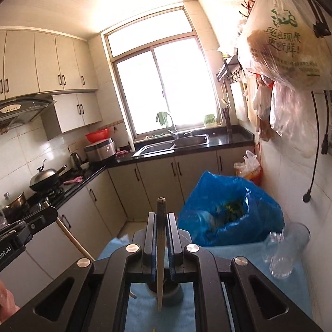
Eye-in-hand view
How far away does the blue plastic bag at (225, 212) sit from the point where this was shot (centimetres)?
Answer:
~70.7 centimetres
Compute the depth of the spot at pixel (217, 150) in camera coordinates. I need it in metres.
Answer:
~1.237 metres
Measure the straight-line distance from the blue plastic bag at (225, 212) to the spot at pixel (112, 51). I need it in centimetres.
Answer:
~225.5 centimetres
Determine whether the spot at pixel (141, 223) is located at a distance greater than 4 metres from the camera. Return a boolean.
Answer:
false
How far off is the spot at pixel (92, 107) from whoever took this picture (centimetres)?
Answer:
~175.8 centimetres
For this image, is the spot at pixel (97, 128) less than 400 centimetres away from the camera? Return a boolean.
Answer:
true
